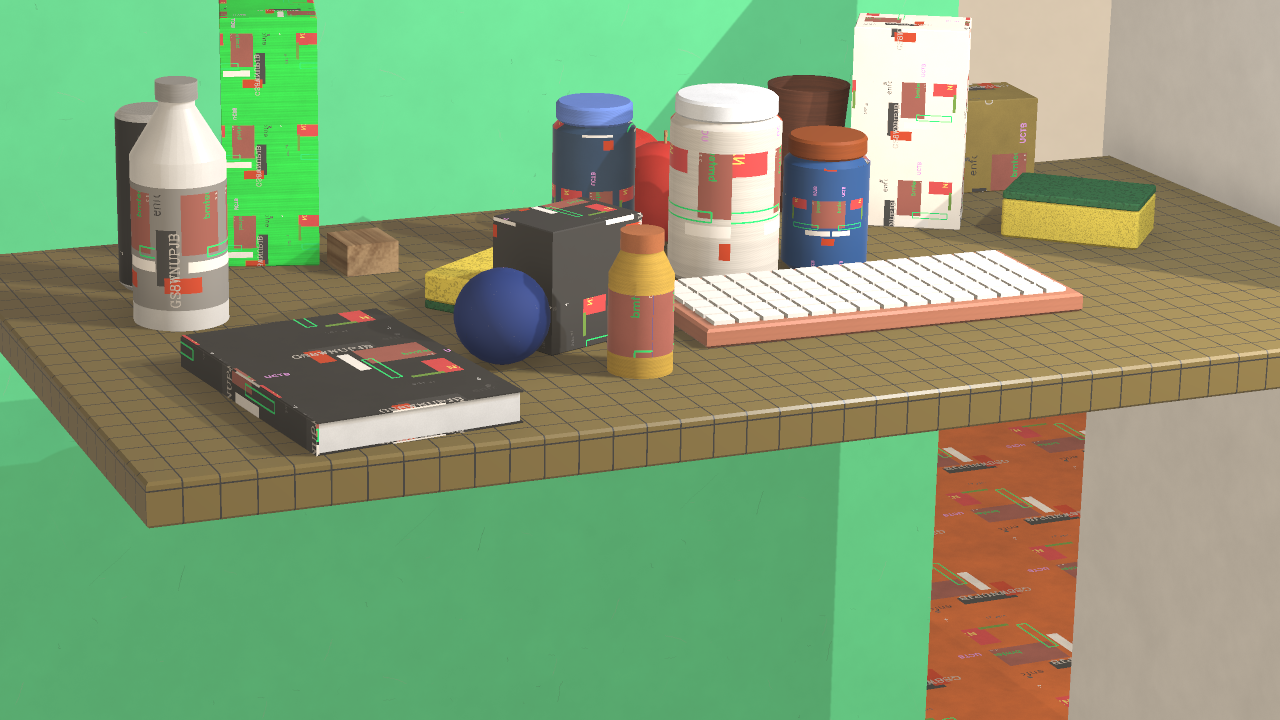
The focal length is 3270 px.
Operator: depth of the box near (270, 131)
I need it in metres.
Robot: 2.5
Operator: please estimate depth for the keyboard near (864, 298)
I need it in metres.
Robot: 2.4
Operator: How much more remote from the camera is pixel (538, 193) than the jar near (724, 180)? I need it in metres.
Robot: 0.6
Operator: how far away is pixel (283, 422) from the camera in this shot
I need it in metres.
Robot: 2.1
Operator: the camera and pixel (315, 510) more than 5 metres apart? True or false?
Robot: false
